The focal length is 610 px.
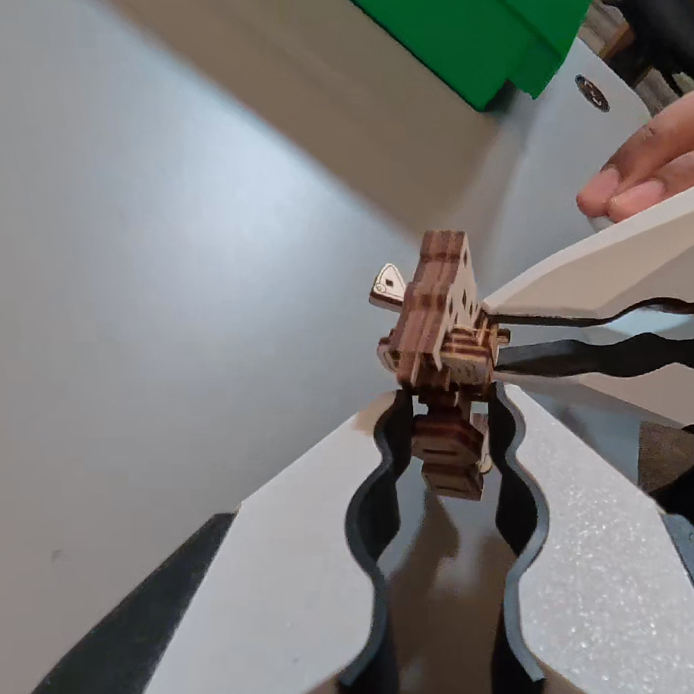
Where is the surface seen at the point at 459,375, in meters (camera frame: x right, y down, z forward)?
(0.025, 0.007, 0.129)

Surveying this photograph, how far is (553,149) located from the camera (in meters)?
0.386

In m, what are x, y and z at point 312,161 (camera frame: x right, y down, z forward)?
(-0.010, -0.070, 0.265)

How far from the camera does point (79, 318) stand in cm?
18.0

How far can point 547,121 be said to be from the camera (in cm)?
40.5

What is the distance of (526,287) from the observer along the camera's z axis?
0.465ft

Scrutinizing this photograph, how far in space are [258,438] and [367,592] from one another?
108 mm

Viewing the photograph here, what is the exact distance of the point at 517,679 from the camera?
6.4 cm

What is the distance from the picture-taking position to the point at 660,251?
5.32 inches

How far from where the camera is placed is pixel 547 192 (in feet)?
1.155

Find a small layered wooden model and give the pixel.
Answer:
[433, 322]

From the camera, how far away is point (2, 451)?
0.151 meters
